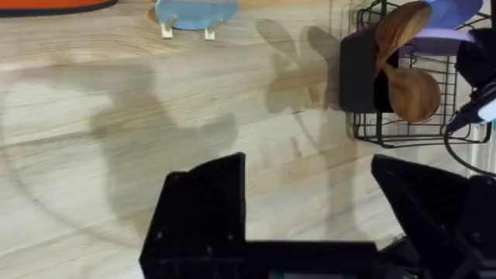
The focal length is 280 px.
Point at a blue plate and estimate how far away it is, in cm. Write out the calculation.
Position in the image: (197, 12)
Edge pixels: (157, 15), (234, 15)
Size in the image = 234 - 157 = 77 px
Actual size: about 11.0 cm
Distance = focal length * actual size / size in the image = 280 * 11.0 / 77 = 40.0 cm
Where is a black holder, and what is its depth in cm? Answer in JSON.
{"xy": [380, 128], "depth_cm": 53.0}
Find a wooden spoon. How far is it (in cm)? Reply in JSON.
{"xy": [414, 86], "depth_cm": 40.6}
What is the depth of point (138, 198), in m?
0.442
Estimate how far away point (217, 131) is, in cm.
49.3
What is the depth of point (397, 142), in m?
0.696
